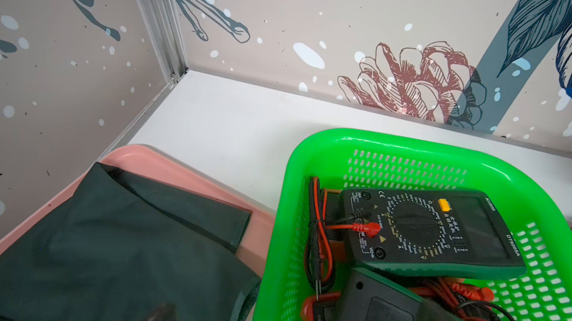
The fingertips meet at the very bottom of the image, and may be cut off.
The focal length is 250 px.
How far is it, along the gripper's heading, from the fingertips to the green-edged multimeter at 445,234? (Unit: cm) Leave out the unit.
12.4
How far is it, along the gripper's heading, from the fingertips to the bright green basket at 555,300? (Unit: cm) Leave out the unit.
8.4
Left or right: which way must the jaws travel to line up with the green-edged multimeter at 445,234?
right
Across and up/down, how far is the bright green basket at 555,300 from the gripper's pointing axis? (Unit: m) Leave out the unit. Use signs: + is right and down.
0.224, 0.105
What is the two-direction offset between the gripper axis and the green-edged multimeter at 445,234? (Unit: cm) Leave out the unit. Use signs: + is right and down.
14.0, 7.1
